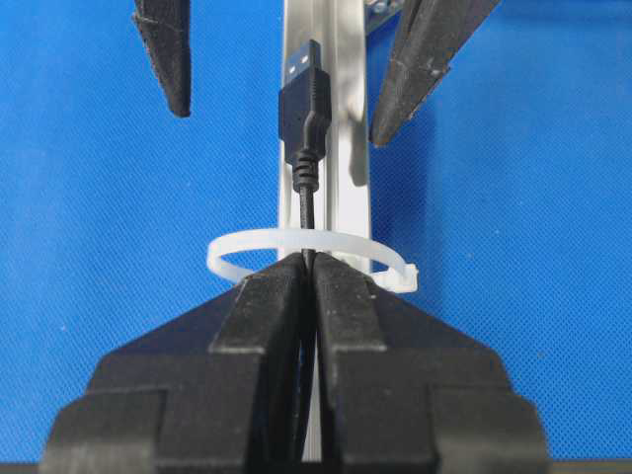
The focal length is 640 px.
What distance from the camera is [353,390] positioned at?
0.248ft

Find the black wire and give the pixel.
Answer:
(307, 212)

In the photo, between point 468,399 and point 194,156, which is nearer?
point 468,399

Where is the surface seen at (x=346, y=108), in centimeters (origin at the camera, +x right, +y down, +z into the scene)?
(1.2, -4.7, 22.0)

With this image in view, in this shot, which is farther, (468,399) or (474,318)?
(474,318)

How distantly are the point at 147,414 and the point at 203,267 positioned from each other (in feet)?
0.515

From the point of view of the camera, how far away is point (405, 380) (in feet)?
0.254

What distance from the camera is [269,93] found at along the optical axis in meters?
0.253

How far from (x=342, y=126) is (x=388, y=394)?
6.05 inches

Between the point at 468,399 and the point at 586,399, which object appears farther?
the point at 586,399

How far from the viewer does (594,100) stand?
253mm

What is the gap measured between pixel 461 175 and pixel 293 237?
0.111 metres

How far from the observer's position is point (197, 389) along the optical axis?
74mm

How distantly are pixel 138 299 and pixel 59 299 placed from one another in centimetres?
2.7

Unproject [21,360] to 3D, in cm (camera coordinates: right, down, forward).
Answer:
(-9.6, 3.8, 21.2)

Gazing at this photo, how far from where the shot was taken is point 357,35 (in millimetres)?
230

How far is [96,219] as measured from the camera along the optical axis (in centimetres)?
23.1

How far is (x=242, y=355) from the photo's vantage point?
0.266 feet
